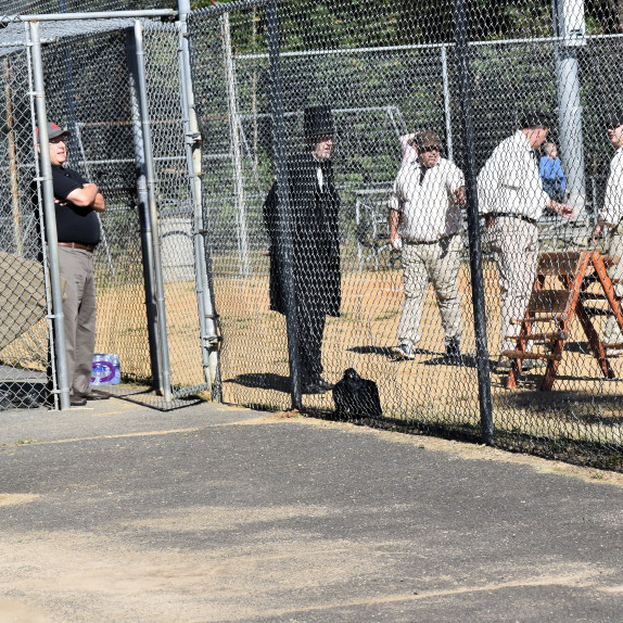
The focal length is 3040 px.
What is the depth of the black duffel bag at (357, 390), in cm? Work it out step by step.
Endpoints: (352, 367), (352, 418)
Actual span ≈ 29.0 cm
Span in pixels = 418 − 367 = 51 px
Distance from the camera = focal length × actual span ÷ span in pixels = 3040 × 29.0 ÷ 51 = 1728.6 cm
